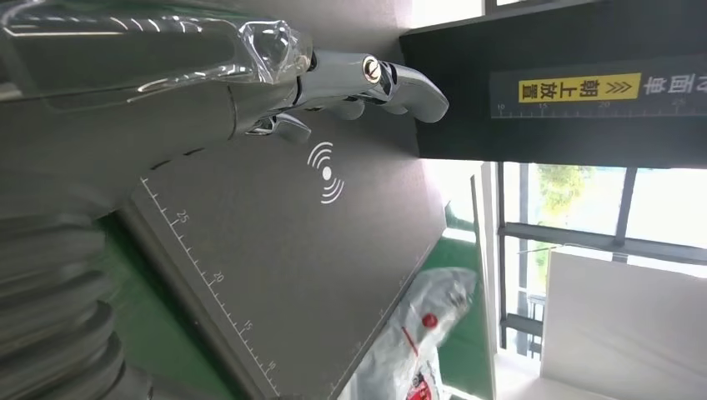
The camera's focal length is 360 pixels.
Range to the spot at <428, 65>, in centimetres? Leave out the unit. 35.6
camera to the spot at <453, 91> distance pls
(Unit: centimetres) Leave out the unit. 35.6
